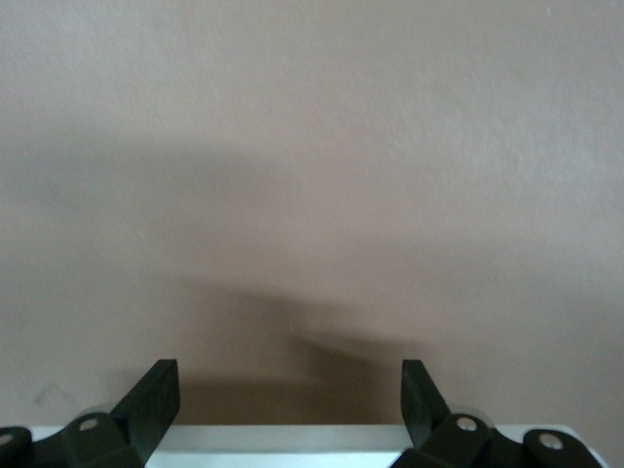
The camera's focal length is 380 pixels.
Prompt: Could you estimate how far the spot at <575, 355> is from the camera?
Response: 21.2 cm.

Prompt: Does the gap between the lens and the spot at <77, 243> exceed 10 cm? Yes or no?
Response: Yes.

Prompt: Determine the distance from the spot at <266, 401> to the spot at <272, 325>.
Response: 4.9 cm.

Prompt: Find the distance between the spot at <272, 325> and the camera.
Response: 21.2 cm.

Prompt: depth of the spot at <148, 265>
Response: 20.7 cm.

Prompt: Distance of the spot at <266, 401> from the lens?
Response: 22.3 cm.

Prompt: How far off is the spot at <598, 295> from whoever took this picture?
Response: 20.4 cm.

